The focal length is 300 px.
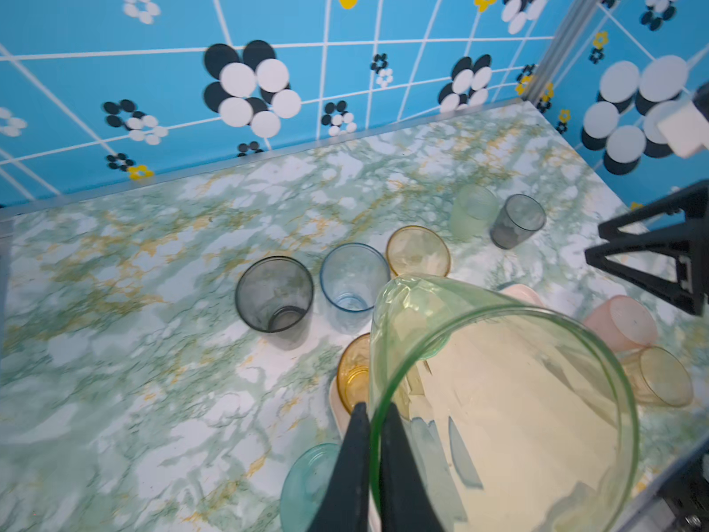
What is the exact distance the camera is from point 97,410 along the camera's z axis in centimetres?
40.3

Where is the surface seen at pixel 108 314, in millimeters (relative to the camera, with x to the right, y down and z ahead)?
(-351, 63, 451)

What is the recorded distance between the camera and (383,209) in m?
0.573

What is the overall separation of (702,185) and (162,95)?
66.9 centimetres

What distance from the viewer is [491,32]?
0.615m

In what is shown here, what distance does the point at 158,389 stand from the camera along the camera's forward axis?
41.7 centimetres

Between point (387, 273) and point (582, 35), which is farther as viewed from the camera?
point (582, 35)

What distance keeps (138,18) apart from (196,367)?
446 millimetres

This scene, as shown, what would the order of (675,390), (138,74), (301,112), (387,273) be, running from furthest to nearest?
1. (301,112)
2. (138,74)
3. (675,390)
4. (387,273)

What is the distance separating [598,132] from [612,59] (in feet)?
0.495

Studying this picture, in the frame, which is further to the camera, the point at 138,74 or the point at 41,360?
the point at 138,74

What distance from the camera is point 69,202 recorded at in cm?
51.9

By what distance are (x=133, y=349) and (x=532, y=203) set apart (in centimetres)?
66.0

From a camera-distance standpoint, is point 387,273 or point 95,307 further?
point 95,307

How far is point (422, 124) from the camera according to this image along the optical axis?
2.262 feet

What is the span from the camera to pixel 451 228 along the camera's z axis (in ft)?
1.782

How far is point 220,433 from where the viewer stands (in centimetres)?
40.3

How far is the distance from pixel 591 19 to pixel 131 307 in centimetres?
106.9

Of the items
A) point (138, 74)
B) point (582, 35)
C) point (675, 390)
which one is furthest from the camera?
point (582, 35)

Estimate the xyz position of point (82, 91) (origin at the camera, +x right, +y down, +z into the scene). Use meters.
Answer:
(-0.392, -0.237, 0.439)

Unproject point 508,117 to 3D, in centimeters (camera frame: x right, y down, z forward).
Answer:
(40.1, -35.9, 73.3)

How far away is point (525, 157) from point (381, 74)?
381mm

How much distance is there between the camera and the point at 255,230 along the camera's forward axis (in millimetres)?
529
